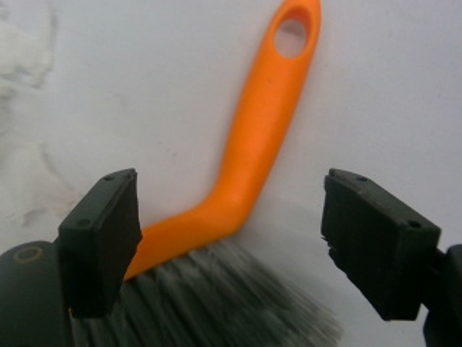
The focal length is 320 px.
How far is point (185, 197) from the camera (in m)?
0.146
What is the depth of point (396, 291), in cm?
7.0
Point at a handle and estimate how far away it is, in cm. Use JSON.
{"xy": [259, 145], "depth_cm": 13.4}
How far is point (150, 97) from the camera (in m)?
0.152
